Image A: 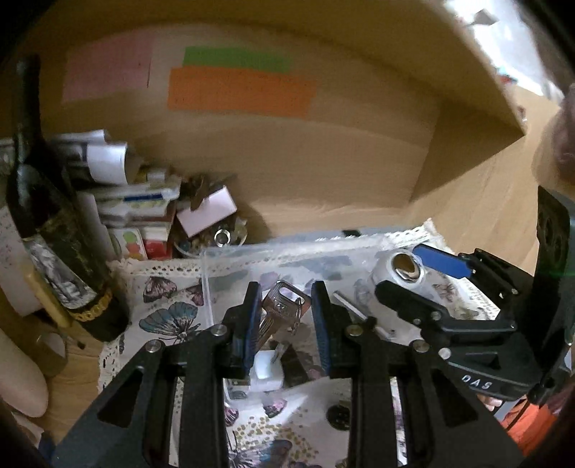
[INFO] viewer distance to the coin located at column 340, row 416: 15.5 cm
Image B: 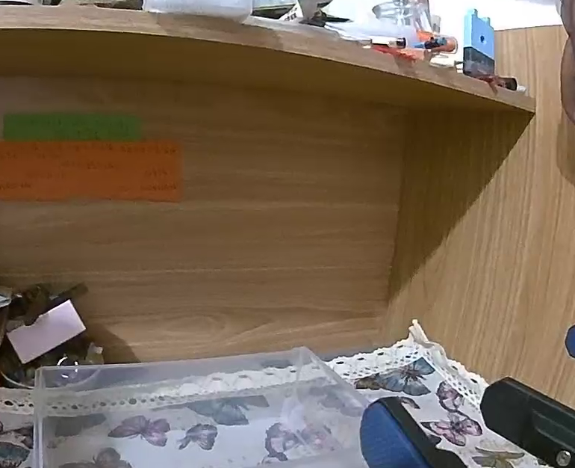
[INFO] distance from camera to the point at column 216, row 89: 48.8 cm
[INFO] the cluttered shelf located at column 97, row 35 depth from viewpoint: 24.3 cm
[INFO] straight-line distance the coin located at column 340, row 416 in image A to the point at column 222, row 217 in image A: 26.5 cm
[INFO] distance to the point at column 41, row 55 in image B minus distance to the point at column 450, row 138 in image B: -26.1 cm
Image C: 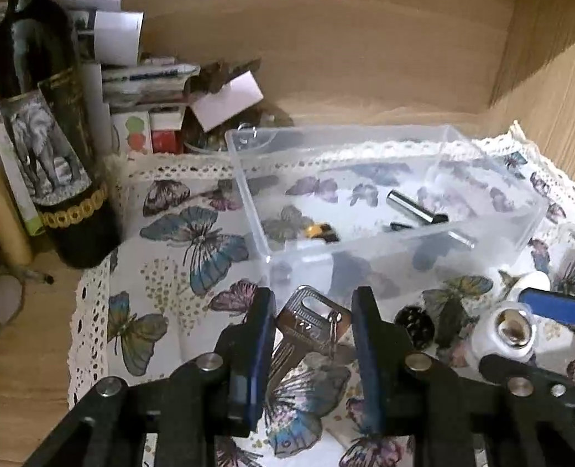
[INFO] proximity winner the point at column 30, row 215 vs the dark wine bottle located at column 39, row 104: the dark wine bottle located at column 39, row 104
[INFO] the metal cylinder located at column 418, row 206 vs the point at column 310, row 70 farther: the point at column 310, row 70
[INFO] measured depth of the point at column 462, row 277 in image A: 14.2 cm
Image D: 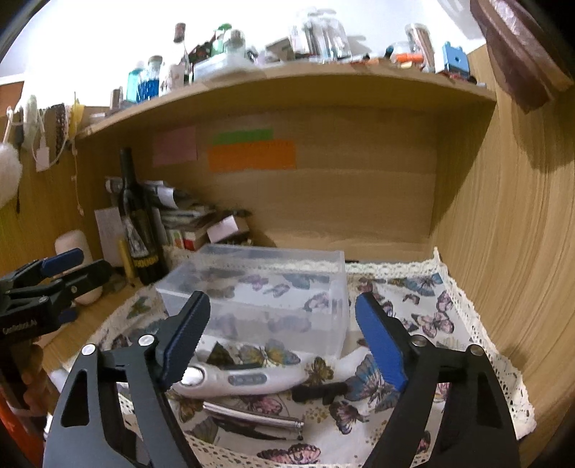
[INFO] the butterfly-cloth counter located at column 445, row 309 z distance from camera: 29.0 cm
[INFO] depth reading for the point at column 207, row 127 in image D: 45.0 cm
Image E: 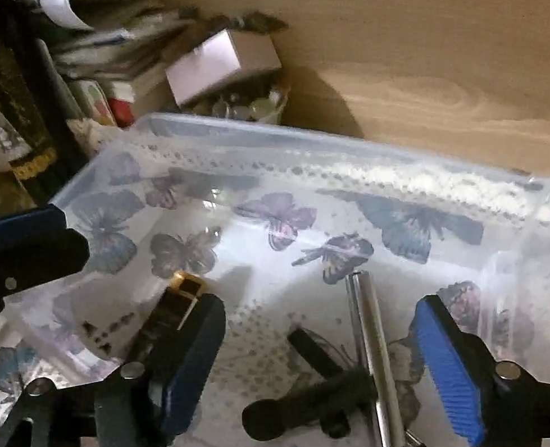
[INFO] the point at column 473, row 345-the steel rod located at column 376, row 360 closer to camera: the point at column 473, row 345
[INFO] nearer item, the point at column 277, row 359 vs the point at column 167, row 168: the point at column 277, row 359
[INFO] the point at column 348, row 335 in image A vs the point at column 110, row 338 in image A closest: the point at column 348, row 335 in image A
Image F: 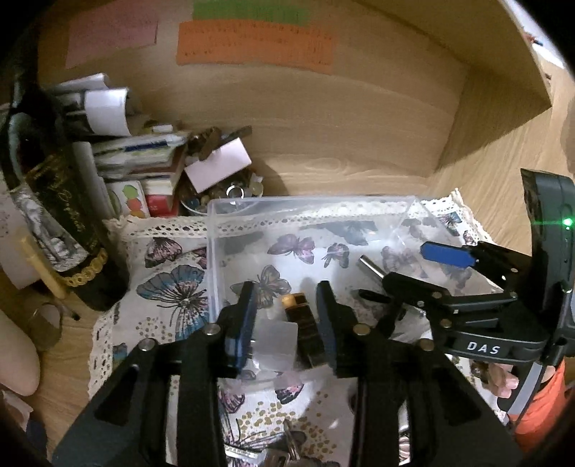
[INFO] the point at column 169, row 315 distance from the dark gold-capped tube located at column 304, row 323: 12.2 cm
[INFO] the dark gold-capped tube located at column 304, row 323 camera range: 17.8 cm
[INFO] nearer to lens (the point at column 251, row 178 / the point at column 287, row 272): the point at column 287, row 272
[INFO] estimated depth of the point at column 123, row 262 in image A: 19.6 cm
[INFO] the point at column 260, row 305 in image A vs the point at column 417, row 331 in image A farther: the point at column 417, row 331 in image A
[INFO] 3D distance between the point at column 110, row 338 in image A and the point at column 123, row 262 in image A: 9.3 cm
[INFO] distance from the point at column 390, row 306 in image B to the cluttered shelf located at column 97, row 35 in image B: 54.0 cm
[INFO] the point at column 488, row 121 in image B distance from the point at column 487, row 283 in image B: 18.5 cm
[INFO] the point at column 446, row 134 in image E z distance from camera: 27.4 cm
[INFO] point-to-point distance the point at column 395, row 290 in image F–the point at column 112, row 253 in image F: 26.0 cm
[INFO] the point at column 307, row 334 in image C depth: 12.0 cm
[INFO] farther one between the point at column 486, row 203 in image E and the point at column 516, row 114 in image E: the point at column 516, row 114 in image E
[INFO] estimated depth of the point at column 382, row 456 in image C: 16.2 cm
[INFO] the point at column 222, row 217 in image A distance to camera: 27.2 cm
